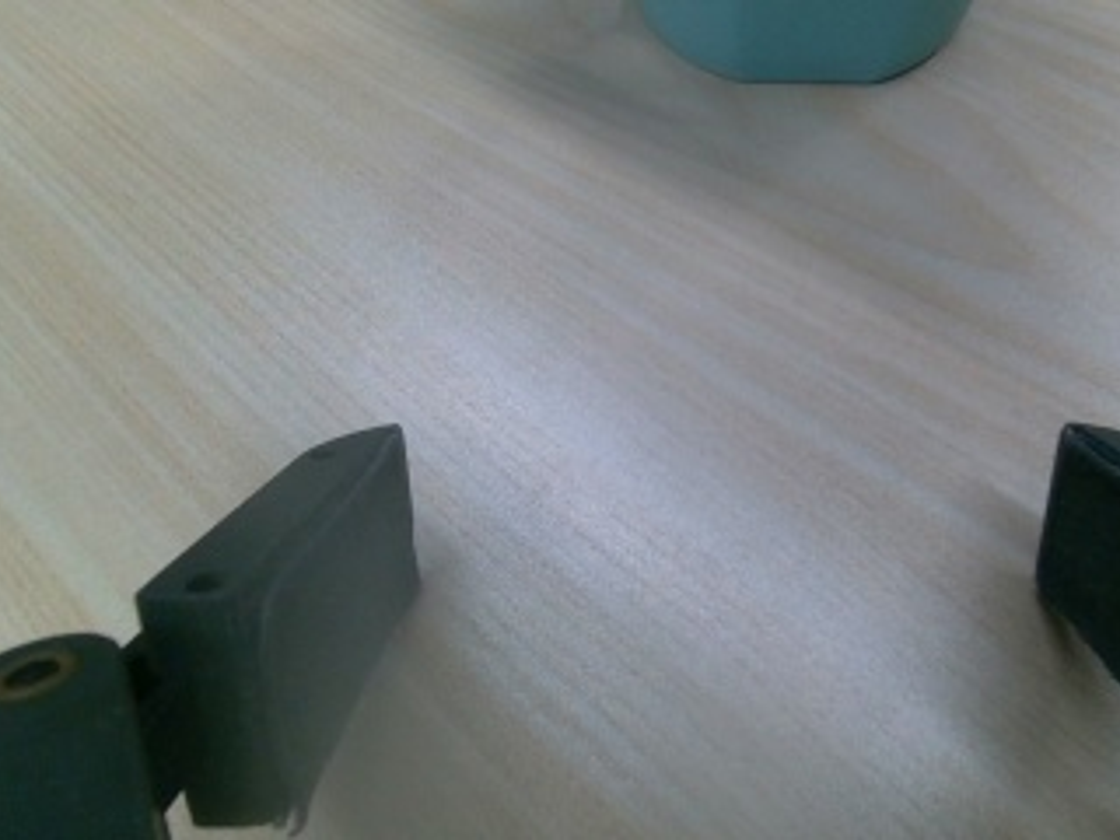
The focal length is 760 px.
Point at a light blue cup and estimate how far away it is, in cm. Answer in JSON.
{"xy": [754, 40], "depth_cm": 14.0}
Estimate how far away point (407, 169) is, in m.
0.14
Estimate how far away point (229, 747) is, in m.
0.06
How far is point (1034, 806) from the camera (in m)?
0.09
